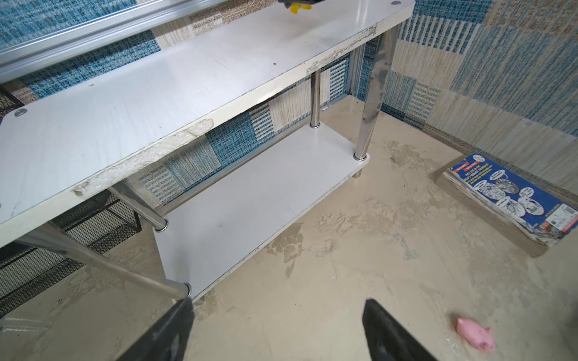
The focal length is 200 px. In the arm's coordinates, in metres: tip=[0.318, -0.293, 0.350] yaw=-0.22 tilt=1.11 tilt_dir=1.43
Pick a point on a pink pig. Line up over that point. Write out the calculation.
Pink pig: pixel (472, 332)
Where the gripper would land: (305, 322)
Offset right in the image ≈ 0.255 m
Offset up in the image ≈ -0.016 m
Image right, in the arm's axes = (cos(yaw), sin(yaw)) = (cos(-0.22), sin(-0.22)) = (0.976, -0.218)
Image up, in the arm's axes = (-sin(yaw), cos(yaw)) = (0.218, 0.976)
Move = offset right · image right + offset up · image up = 0.255 · (0.976, -0.218) + (-0.016) · (0.218, 0.976) = (0.245, -0.071) m
Target = tip + move = (0.318, -0.293) + (0.245, -0.071) = (0.563, -0.364) m
Distance to move = √(0.245² + (-0.071)²) = 0.255 m
Lined up before moving (within 0.02 m)? 0.255 ≥ 0.02, so no
